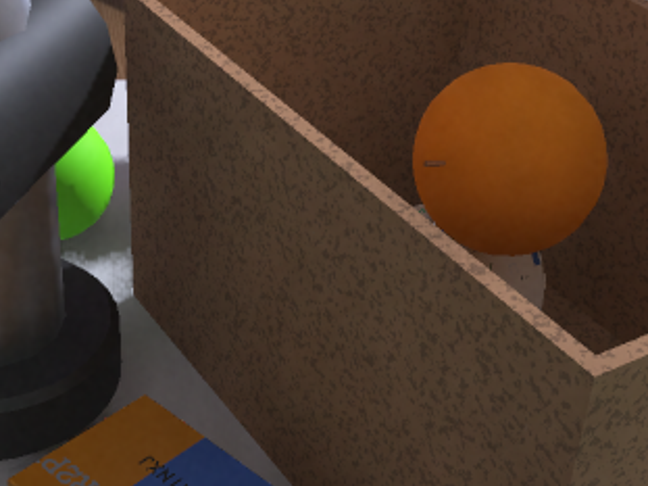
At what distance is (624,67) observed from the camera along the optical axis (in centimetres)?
59.5

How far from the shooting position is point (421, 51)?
0.678 metres

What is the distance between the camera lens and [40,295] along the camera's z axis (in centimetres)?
55.3

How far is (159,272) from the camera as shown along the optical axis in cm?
62.2

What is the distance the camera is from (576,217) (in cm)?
54.3
